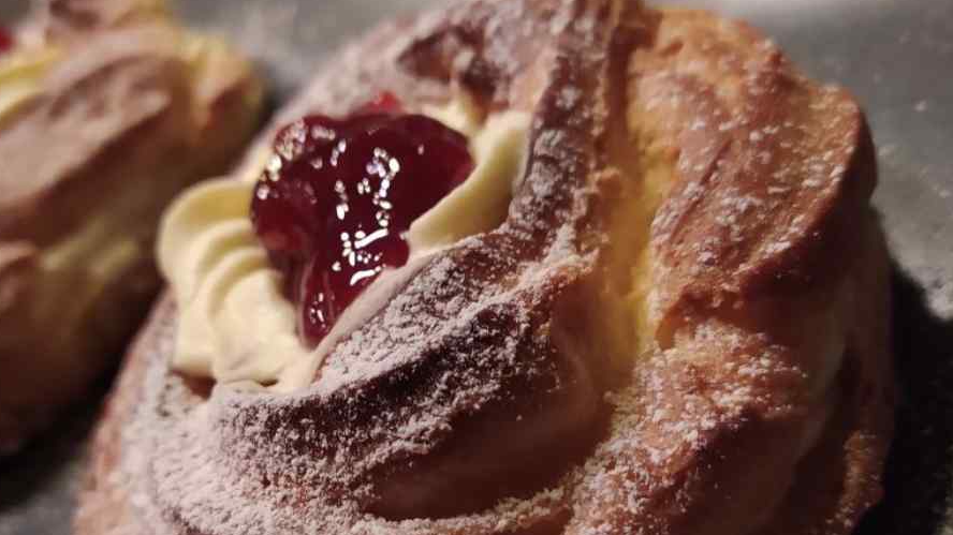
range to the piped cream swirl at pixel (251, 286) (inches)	6.9
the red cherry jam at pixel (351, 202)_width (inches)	0.8
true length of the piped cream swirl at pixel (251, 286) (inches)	1.5
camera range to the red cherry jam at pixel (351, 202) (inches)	6.5
